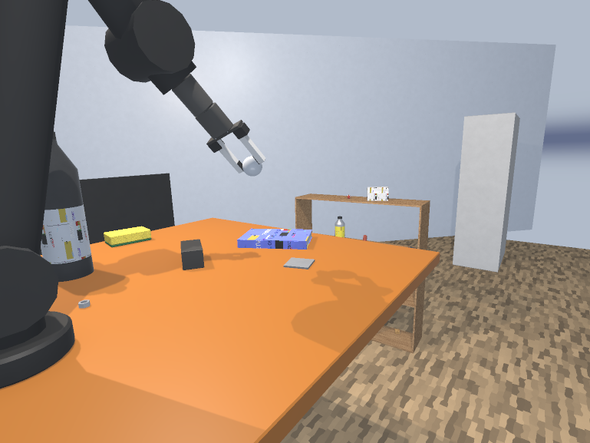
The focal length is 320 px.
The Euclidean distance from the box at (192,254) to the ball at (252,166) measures 24.4 centimetres.
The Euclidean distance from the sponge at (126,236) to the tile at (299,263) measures 55.4 centimetres.
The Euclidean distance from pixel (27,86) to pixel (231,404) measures 42.6 centimetres.
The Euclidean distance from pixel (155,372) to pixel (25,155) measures 30.0 centimetres.
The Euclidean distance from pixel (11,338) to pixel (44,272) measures 8.8 centimetres.
